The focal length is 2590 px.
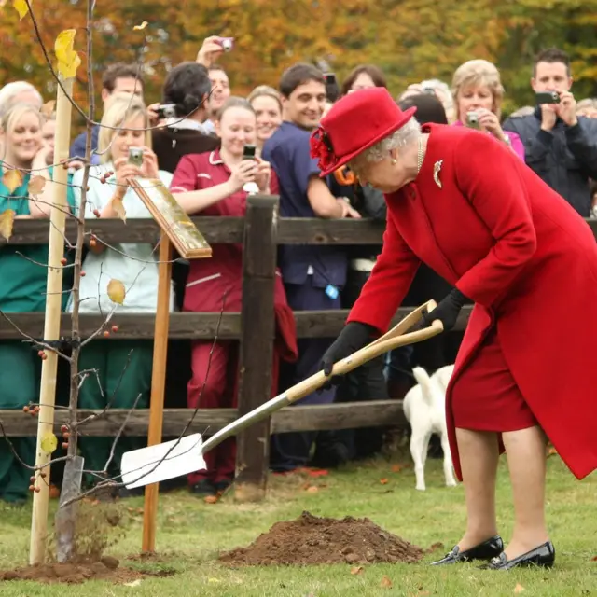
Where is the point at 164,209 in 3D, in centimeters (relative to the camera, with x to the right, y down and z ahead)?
(-62, -41, 1198)

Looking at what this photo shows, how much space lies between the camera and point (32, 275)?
15.4 m

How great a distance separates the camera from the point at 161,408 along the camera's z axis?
1209cm

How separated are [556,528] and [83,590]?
3998 millimetres

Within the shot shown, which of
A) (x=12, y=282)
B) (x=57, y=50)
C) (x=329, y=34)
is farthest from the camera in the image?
(x=329, y=34)

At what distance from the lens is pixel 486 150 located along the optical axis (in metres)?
10.2

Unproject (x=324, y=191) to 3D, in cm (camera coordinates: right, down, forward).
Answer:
(16, -67, 1634)

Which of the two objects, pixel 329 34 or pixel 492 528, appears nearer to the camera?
pixel 492 528

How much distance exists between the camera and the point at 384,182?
33.8 ft

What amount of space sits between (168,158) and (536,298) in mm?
6595

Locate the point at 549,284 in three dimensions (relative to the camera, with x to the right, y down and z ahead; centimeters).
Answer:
(100, -5, 1031)

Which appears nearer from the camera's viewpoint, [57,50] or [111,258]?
[57,50]

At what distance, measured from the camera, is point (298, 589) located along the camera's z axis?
9.93m

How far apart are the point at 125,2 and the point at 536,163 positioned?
1442 cm

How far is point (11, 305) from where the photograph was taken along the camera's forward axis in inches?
606

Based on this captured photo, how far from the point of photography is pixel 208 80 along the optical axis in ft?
55.1

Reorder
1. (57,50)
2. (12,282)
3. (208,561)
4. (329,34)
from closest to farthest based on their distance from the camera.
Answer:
(57,50)
(208,561)
(12,282)
(329,34)

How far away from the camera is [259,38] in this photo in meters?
31.3

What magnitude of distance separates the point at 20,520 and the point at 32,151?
2294 millimetres

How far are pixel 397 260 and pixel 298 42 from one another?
67.8ft

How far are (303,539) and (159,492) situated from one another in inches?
169

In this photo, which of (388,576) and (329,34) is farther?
(329,34)

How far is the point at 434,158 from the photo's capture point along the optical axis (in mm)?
10279
